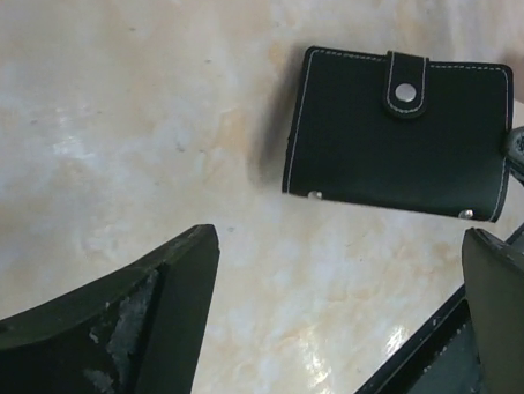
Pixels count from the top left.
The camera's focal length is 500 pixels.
(1) Determine the left-right offset of the holder at (398, 134) from the fingertips.
Solution: 3.0 cm right
(2) How far is it, along the gripper's heading, from the fingertips to the holder at (398, 134)?
Solution: 8.7 cm
